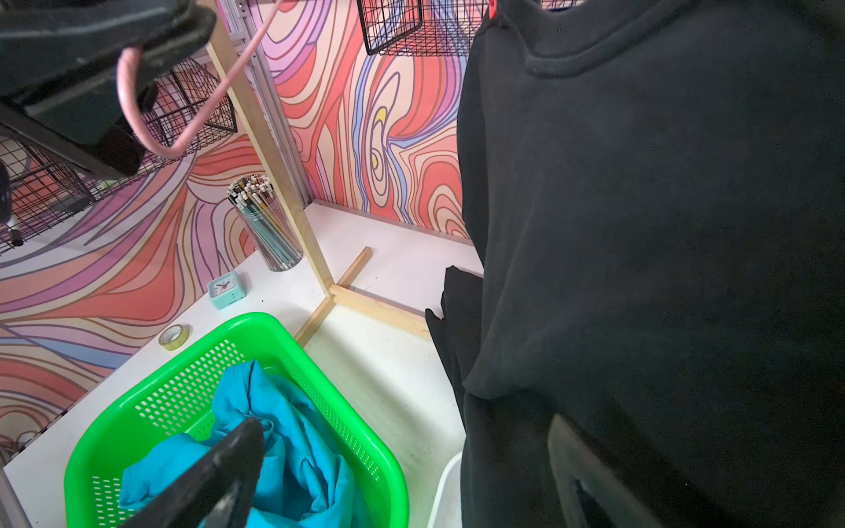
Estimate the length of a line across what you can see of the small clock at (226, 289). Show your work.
True size ~ 6.6 cm
Opposite edges: (210, 298), (240, 283)
Apparent size = sqrt((240 - 210)**2 + (298 - 283)**2) = 34 px
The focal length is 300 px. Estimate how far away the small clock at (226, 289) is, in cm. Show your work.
Depth = focal length * true size / apparent size = 300 * 6.6 / 34 = 58.2 cm
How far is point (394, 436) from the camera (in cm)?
41.1
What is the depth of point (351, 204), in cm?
83.7
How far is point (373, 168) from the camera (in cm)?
72.1
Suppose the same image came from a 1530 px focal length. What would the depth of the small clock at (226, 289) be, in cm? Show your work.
Depth = focal length * true size / apparent size = 1530 * 6.6 / 34 = 297.0 cm
